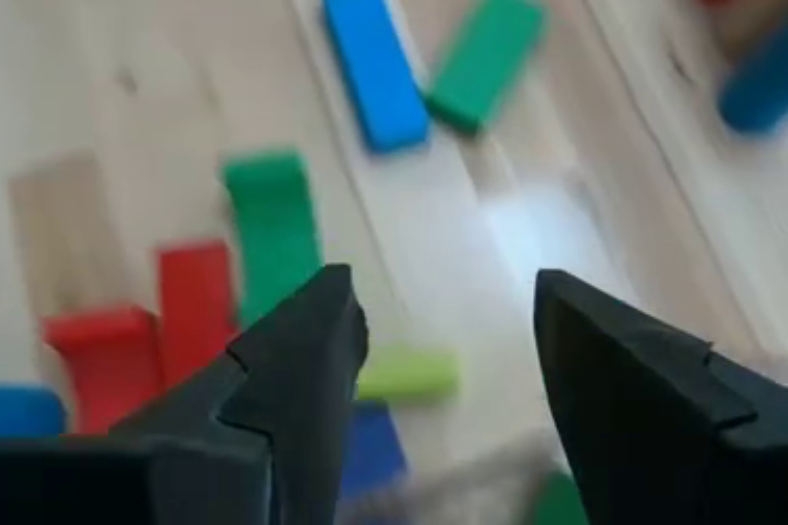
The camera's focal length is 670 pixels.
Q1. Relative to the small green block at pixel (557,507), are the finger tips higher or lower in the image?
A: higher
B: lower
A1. A

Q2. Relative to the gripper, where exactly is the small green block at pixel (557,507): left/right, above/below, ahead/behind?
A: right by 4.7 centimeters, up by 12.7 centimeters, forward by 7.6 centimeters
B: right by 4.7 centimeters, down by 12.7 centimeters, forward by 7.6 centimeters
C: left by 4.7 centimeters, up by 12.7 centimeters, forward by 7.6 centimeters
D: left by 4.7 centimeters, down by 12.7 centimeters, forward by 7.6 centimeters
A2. B

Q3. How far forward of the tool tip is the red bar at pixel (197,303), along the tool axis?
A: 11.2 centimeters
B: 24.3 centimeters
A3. A

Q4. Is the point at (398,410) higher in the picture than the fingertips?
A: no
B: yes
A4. A

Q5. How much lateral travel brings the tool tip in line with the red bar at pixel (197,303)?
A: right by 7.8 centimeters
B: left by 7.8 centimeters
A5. B

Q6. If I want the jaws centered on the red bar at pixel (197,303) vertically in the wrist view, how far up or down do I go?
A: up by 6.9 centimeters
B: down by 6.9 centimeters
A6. B

